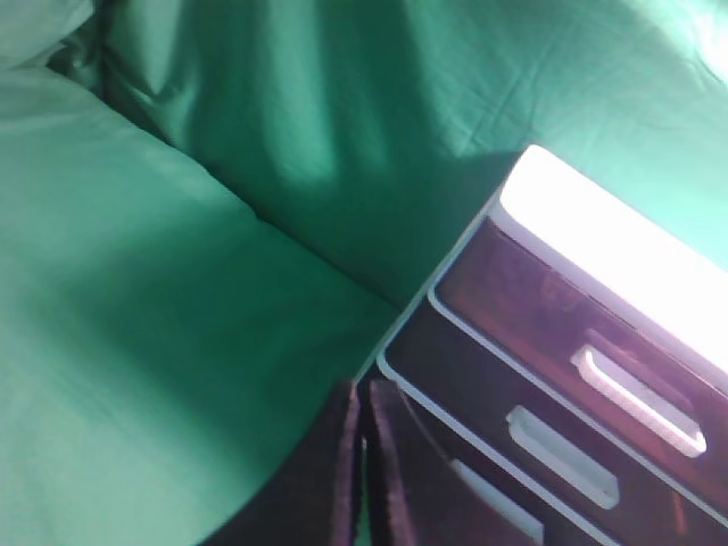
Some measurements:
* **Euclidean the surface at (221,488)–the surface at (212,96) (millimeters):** 508
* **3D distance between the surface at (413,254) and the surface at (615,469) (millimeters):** 338
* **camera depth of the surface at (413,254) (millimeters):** 712
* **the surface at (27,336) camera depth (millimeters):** 491
